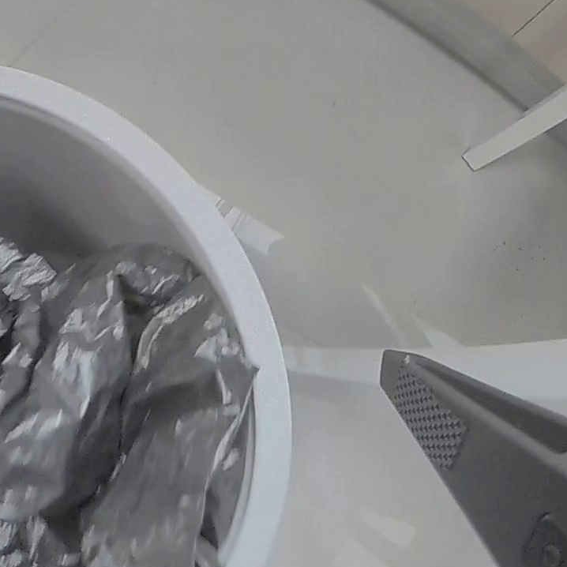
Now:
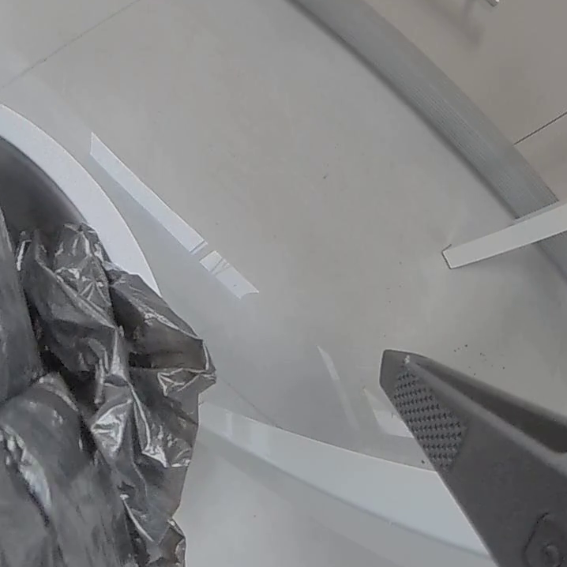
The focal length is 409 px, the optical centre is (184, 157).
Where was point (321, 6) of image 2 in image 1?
out of view
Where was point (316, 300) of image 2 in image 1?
[351, 225]
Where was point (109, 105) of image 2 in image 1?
[105, 76]
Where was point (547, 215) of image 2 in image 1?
[555, 100]
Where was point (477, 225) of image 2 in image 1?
[489, 124]
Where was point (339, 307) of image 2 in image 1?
[374, 228]
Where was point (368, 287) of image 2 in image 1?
[398, 203]
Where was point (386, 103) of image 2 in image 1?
[377, 21]
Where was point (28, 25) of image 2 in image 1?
[6, 16]
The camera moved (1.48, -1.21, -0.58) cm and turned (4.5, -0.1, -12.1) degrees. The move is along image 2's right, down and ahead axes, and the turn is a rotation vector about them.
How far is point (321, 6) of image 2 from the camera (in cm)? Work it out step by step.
Same point in image 1: out of view, so can't triangulate
Depth by eye ≈ 56.1 cm
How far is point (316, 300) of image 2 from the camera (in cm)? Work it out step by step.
Same point in image 1: (351, 225)
Lens distortion: too large to triangulate
Depth by eye ≈ 40.1 cm
